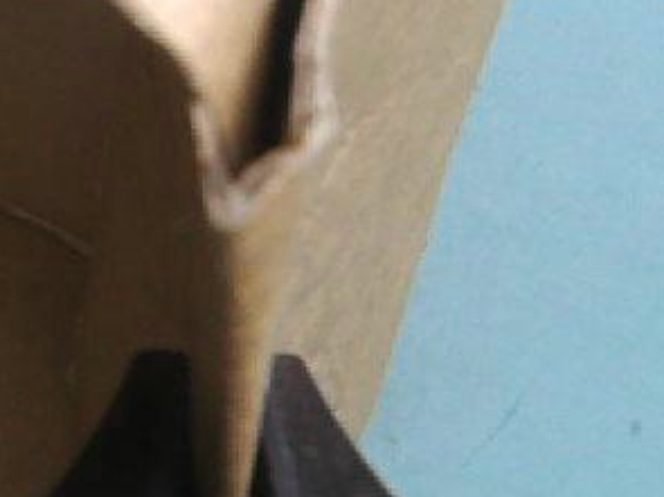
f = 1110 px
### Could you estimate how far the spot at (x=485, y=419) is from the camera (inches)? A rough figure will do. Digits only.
13

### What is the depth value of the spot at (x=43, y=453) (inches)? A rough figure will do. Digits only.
9

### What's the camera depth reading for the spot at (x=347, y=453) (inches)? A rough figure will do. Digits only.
4

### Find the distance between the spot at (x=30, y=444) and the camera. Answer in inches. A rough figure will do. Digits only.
9

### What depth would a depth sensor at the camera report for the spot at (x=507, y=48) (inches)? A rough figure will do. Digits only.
15

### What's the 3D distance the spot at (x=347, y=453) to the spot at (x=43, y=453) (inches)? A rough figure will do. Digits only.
5

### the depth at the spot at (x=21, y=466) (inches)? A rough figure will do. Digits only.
9

